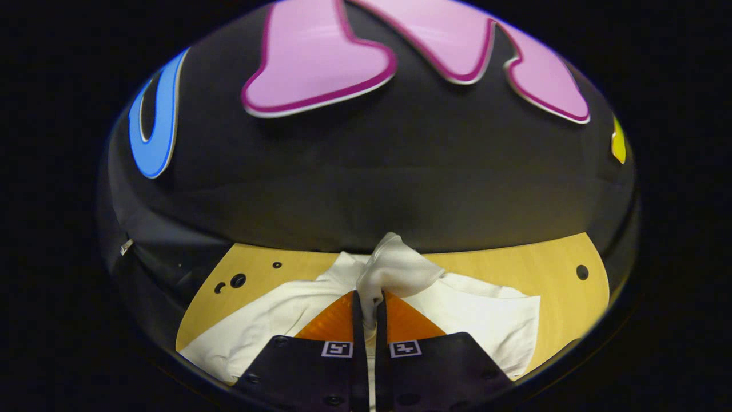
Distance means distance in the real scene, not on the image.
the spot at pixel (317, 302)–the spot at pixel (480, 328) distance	28.3 centimetres
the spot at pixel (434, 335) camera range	6.6 centimetres
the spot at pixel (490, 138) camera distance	13.3 centimetres
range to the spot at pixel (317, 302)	28.2 centimetres
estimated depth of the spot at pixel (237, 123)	13.1 centimetres
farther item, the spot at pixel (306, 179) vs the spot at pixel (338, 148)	The spot at pixel (306, 179)
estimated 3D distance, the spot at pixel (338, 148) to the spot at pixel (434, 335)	17.6 centimetres
